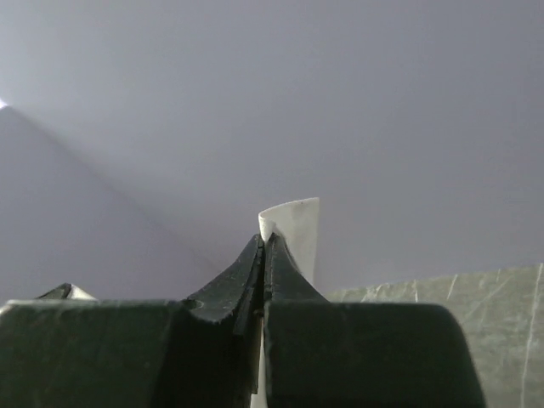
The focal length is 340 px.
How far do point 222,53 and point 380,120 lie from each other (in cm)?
27.1

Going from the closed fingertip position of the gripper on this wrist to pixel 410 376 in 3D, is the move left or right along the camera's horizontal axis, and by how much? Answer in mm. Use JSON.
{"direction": "right", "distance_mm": 17}

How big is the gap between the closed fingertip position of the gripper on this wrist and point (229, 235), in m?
0.774

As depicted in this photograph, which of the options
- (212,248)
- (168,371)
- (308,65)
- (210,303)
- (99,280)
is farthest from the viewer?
(212,248)

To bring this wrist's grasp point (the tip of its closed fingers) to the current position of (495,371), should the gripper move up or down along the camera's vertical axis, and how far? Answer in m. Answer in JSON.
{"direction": "down", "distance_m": 0.262}

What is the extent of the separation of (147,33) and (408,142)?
46.1 cm

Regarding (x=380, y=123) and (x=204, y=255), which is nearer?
(x=380, y=123)

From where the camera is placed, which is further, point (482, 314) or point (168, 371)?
point (482, 314)

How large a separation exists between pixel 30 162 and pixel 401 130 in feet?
2.716

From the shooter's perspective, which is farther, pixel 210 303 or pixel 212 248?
pixel 212 248

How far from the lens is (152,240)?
958mm

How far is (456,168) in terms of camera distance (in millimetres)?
538

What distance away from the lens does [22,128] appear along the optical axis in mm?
793

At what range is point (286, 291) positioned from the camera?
3.34 inches

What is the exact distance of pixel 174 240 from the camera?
1.008 m

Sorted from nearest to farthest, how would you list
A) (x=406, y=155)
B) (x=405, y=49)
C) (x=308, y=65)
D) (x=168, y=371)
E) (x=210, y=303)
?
(x=168, y=371) → (x=210, y=303) → (x=405, y=49) → (x=308, y=65) → (x=406, y=155)

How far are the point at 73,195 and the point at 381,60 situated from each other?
2.560ft

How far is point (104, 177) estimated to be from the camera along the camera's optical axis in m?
0.897

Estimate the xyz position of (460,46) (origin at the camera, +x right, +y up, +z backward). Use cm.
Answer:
(22.8, 19.6, -41.4)

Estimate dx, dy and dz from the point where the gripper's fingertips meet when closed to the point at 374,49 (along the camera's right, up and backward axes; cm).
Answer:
(13.5, 22.6, -30.2)

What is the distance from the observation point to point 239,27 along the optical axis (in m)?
0.489

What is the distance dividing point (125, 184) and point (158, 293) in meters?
0.313

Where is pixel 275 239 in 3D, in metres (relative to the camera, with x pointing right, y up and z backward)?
(-0.001, -0.015, -0.137)

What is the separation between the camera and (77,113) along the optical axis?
74.5cm

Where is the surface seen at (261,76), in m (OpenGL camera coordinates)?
(-0.028, 0.202, -0.534)

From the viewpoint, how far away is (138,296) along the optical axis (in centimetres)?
88.6

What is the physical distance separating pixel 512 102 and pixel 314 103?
0.272 meters
